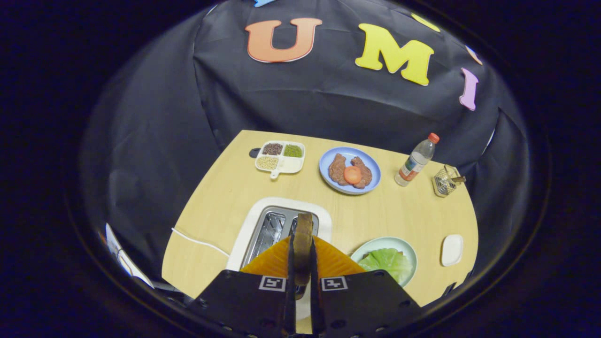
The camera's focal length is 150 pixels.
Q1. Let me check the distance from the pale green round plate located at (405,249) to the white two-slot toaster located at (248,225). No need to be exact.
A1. 38 cm

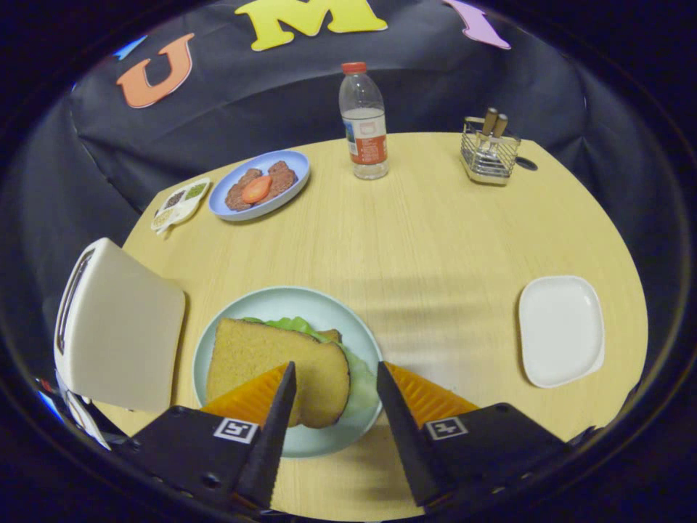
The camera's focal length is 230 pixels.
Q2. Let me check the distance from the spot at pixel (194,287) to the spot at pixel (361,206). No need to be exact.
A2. 29 cm

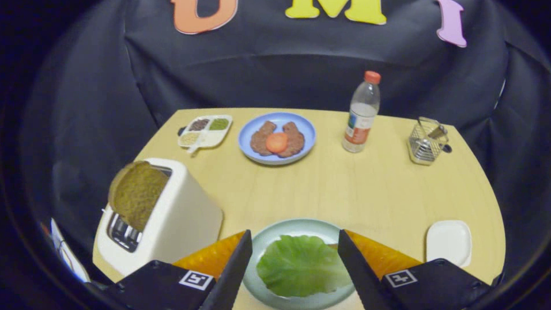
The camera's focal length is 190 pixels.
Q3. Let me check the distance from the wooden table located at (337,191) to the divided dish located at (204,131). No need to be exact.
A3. 43 cm

